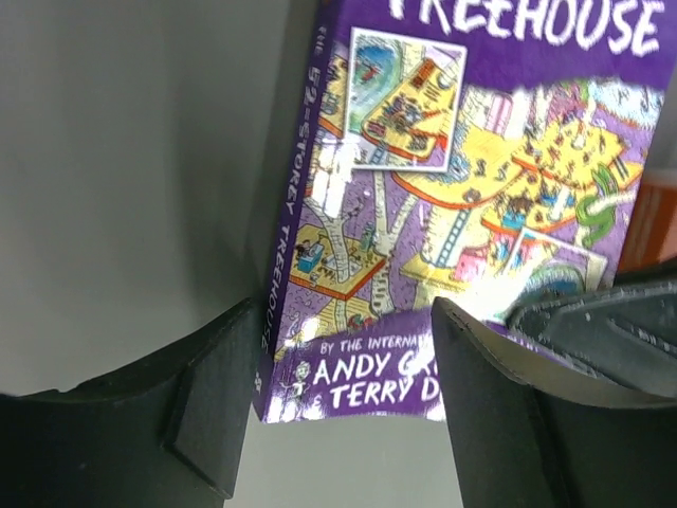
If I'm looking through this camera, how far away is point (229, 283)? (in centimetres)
14.6

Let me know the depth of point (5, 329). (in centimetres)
12.3

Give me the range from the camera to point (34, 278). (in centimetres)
12.1

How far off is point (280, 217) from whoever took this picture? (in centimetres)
13.7

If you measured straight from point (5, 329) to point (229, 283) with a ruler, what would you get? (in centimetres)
6.6

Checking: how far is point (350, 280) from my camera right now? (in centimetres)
13.7

